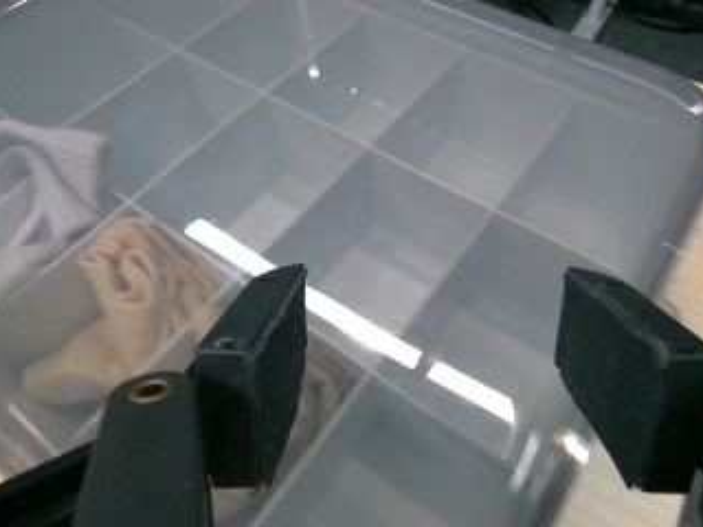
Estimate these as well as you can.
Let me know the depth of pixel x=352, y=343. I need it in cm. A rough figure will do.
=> 22 cm.
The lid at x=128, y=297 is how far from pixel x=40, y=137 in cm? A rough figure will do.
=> 8 cm.
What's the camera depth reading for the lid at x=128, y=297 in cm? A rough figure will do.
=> 17 cm.
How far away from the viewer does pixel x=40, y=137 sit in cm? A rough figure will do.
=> 20 cm.
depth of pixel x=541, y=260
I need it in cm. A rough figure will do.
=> 19 cm.
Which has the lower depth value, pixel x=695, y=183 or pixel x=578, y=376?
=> Pixel x=578, y=376.
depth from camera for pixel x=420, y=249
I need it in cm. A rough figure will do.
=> 24 cm.
